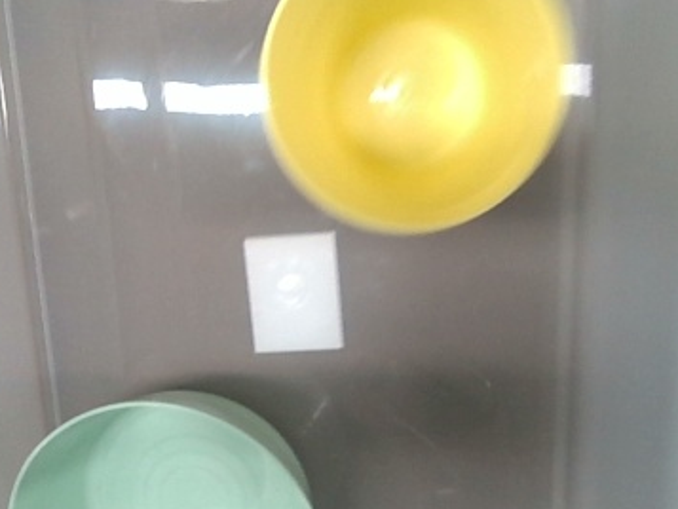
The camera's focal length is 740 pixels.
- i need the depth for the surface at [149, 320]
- 29.5 centimetres
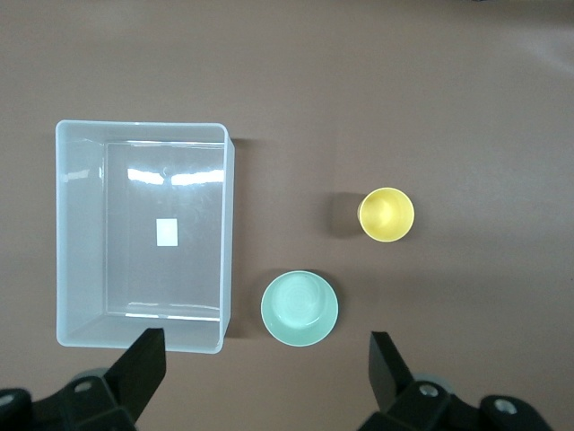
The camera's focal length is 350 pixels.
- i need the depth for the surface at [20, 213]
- 58.5 centimetres
